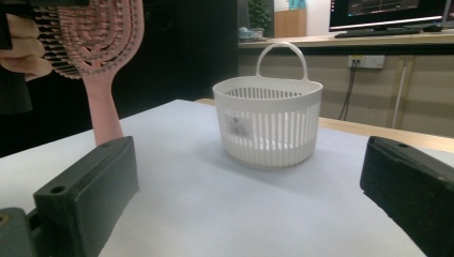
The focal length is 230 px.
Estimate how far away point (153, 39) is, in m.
1.283
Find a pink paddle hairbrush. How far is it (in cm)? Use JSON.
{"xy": [92, 33], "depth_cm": 17.1}
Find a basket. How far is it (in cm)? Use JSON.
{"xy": [267, 106], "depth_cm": 27.8}
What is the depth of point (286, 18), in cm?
401.0
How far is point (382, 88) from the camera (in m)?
1.266
